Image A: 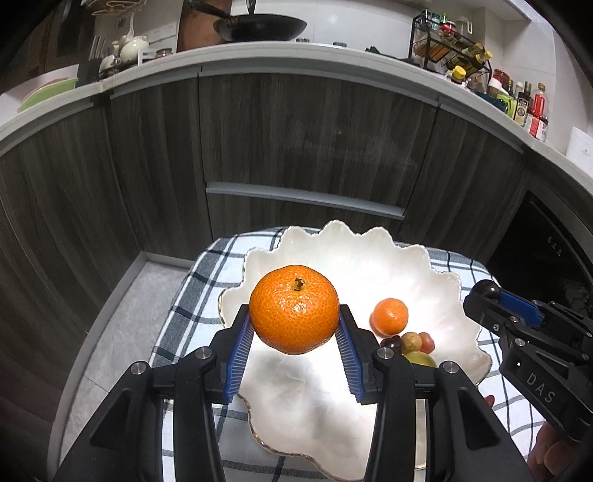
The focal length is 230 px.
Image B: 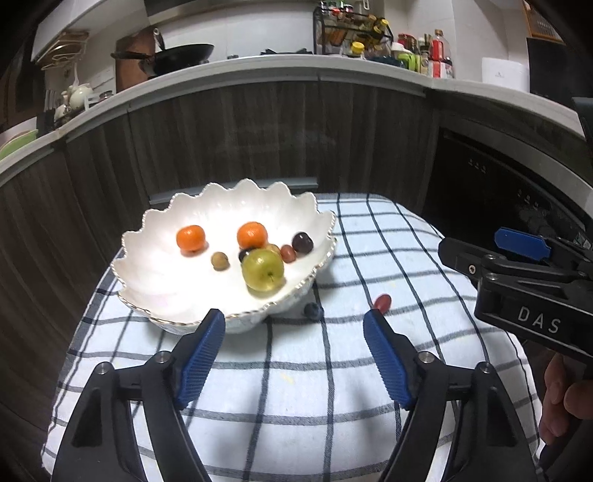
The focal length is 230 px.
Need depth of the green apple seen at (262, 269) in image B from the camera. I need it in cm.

approximately 23.8 centimeters

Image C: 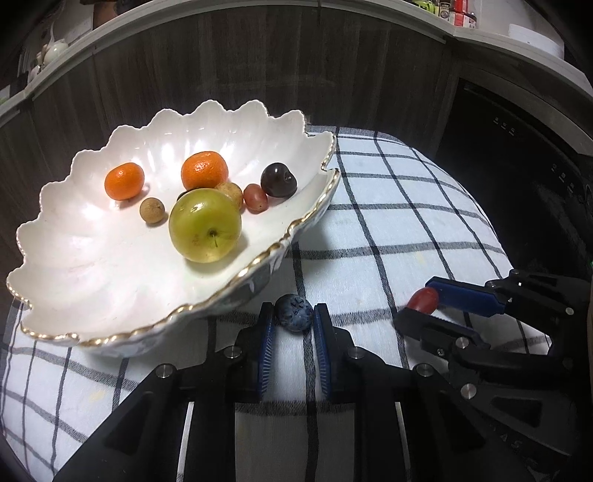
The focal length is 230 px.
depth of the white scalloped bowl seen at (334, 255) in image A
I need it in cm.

approximately 29.0 centimeters

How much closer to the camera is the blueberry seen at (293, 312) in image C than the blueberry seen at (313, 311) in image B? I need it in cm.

11.0 centimeters

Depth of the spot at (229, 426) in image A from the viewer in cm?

approximately 15.8 centimeters

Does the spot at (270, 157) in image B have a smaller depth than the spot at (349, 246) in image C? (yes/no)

no

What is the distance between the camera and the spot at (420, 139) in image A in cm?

approximately 44.8 centimeters

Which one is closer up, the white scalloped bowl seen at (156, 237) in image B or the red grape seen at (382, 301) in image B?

the red grape

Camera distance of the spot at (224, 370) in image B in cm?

approximately 18.9 centimeters

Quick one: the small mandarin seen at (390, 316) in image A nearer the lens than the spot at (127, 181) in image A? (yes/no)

yes

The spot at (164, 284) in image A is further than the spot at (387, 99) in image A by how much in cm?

approximately 44.5 centimeters

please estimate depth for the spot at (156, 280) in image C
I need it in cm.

approximately 13.7 centimeters

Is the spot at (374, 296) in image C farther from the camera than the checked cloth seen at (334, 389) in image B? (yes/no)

no

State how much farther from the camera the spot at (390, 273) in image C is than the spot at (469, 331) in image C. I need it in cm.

approximately 7.3 centimeters

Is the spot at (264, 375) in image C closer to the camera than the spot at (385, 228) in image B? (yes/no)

yes

